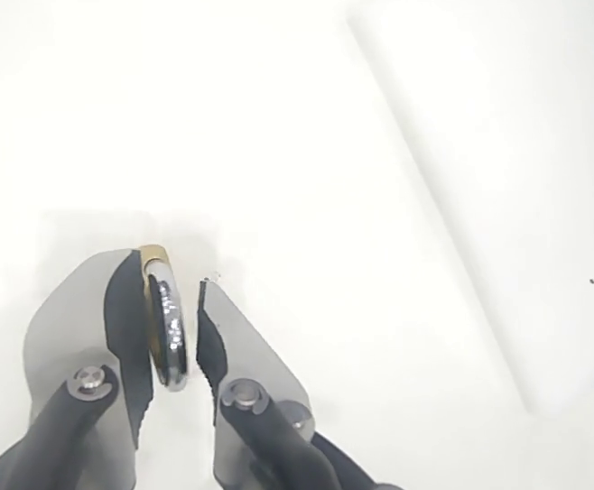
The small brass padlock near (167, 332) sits 10.6 centimetres from the camera.
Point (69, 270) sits 15.1 centimetres from the camera.
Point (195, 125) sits 16.6 centimetres from the camera.
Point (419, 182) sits 19.9 centimetres from the camera.
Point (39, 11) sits 14.5 centimetres from the camera.
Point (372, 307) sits 19.5 centimetres from the camera.
